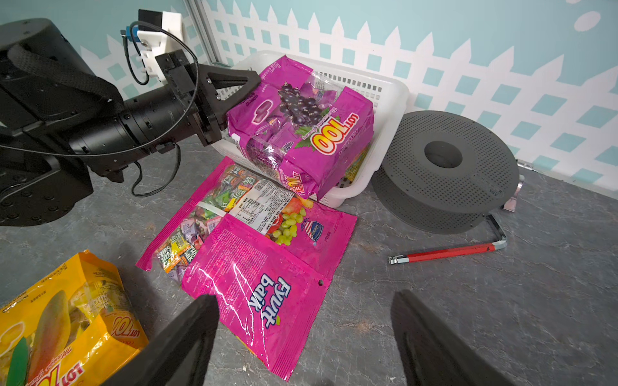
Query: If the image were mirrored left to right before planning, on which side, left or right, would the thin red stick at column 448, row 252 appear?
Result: Left.
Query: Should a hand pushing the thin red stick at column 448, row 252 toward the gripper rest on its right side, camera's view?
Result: Yes.
